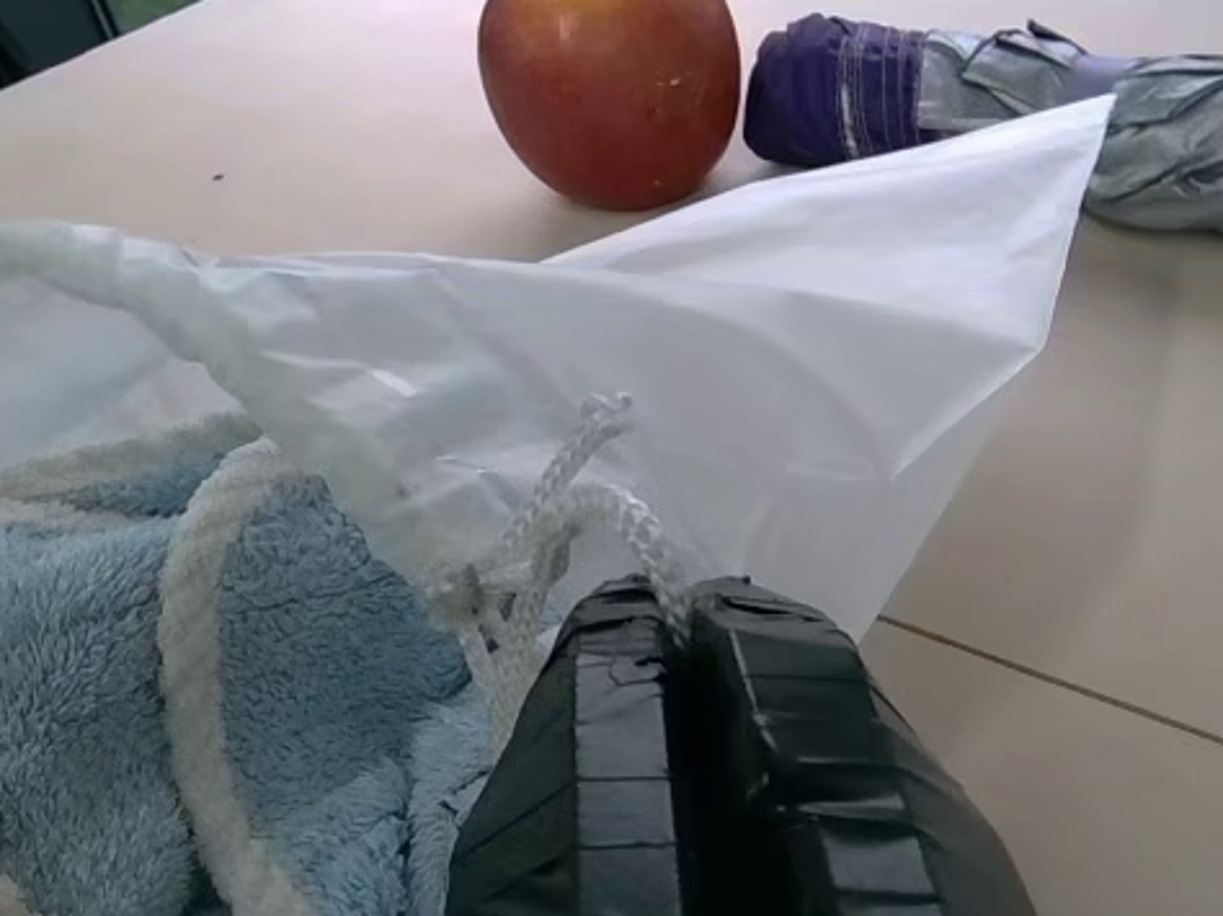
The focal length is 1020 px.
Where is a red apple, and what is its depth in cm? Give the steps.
Pixel: (607, 45)
Edge pixels: (496, 117), (736, 37)
Size in pixels = √((736 - 496)² + (117 - 37)²) = 253 px
True size ≈ 8.0 cm
Depth = focal length · true size / size in pixels = 1020 · 8.0 / 253 = 32.3 cm
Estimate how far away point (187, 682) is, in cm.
12.5
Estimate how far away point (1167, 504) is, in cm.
21.3
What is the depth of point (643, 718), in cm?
6.8
